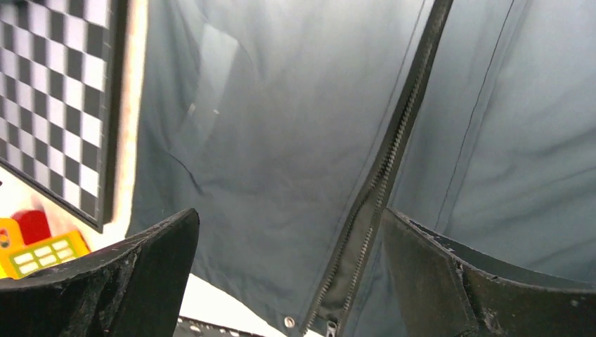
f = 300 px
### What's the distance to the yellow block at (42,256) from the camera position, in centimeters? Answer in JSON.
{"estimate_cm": 42.9}

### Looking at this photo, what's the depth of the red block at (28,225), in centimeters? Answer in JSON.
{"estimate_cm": 48.4}

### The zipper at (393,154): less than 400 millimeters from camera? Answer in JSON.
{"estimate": true}

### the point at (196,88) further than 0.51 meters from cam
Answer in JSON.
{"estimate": false}

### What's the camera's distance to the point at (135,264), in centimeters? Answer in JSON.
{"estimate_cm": 8.7}

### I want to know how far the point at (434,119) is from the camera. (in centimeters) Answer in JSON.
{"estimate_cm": 21.0}

